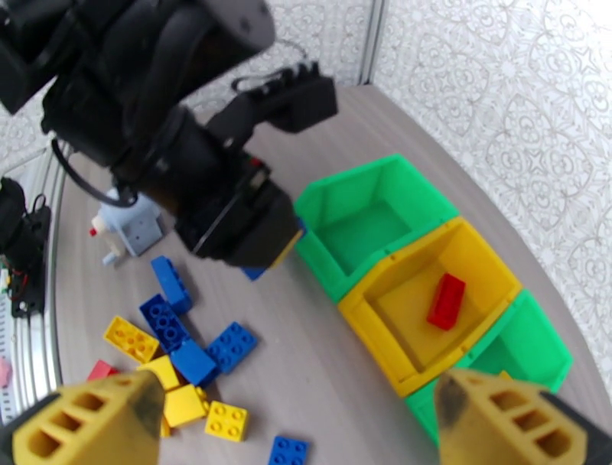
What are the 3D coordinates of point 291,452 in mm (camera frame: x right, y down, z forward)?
(-11, 198, 241)

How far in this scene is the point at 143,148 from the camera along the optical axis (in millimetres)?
144

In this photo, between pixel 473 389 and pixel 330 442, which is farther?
pixel 330 442

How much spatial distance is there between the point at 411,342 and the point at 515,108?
415 millimetres

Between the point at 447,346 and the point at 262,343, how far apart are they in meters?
0.213

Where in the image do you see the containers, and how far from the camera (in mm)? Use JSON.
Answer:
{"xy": [366, 307], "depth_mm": 308}

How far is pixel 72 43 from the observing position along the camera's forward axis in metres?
0.087

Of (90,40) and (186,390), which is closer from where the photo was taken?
(90,40)

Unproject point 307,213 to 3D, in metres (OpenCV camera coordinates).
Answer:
(0.004, -0.026, 0.382)

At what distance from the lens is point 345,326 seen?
1.131 ft

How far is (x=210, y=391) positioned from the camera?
0.286 m

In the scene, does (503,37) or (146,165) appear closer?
(146,165)

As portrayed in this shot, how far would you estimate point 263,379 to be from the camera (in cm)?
30.1

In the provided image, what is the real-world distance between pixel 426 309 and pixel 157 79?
1.186 ft

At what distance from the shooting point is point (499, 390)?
2.75 inches

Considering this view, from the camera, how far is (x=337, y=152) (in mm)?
524

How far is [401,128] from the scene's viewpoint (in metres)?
0.598

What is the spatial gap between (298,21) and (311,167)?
0.368 metres
